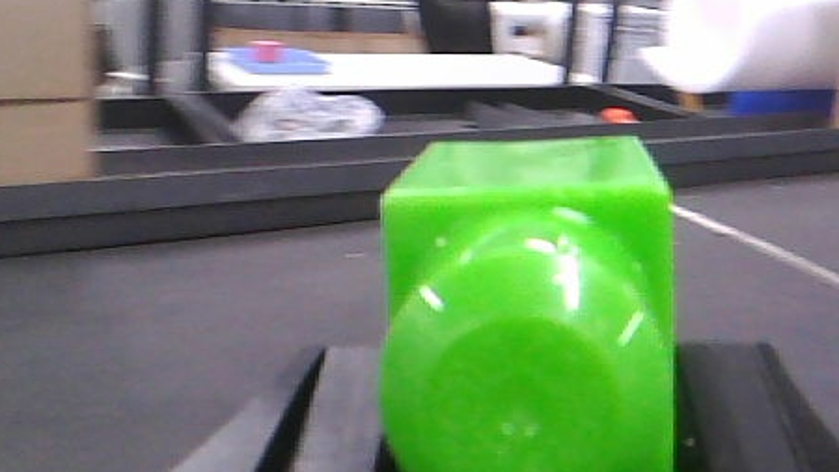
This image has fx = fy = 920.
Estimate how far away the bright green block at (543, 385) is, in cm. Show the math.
True span ≈ 3.1 cm
Edge pixels: (381, 385), (672, 385)
Apparent span = 672 - 381 = 291 px
Depth = focal length * true span / apparent span = 920 * 3.1 / 291 = 9.8 cm
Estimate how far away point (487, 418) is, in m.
0.09
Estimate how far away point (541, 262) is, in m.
0.10
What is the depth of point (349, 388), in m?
0.11
